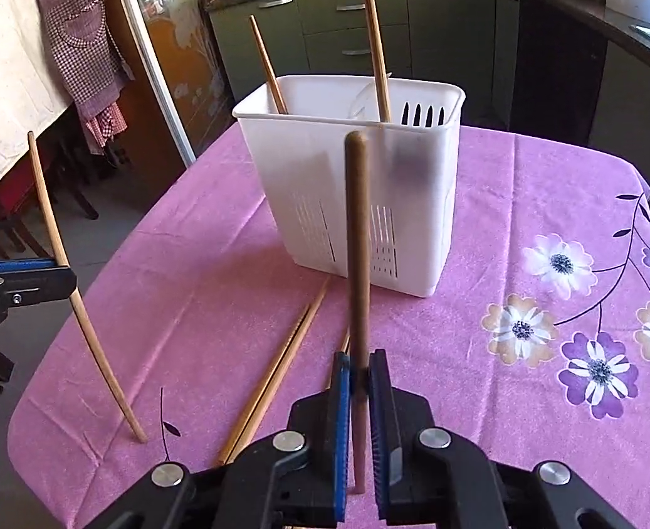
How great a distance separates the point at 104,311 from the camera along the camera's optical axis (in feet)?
1.195

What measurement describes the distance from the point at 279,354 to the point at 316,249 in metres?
0.090

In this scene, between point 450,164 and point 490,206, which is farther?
point 490,206

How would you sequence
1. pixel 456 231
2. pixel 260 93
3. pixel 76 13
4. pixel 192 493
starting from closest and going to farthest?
pixel 192 493 < pixel 260 93 < pixel 456 231 < pixel 76 13

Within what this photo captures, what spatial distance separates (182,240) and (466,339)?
1.020 ft

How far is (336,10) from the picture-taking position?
1414 mm

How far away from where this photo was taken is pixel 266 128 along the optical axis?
0.234 metres

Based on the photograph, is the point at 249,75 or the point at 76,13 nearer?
the point at 76,13

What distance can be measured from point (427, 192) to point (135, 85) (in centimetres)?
132.5

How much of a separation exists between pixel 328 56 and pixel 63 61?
113.9 centimetres

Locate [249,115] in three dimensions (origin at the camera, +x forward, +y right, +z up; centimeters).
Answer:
(23.3, -4.9, 9.5)

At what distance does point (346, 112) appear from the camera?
261 millimetres

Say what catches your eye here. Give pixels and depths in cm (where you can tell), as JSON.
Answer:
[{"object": "darker brown wooden chopstick", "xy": [358, 236]}, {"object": "checked apron", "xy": [71, 22], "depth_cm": 86.5}]

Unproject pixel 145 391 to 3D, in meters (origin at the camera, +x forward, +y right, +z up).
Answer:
(0.294, -0.156, -0.107)

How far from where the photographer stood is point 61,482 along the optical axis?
24.2 centimetres

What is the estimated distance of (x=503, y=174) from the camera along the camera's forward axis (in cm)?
39.0

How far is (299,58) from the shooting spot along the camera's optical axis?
1605 mm

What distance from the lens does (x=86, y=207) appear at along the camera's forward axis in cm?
179.3
